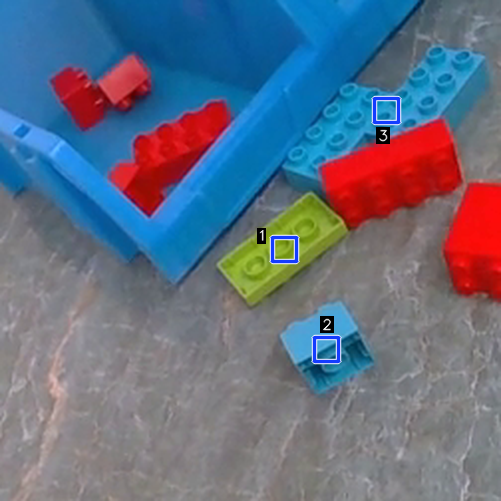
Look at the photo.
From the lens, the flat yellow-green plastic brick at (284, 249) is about 16.3 inches away.
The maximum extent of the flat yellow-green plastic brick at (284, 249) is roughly 2.6 inches.
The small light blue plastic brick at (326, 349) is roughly 1.3 inches across.
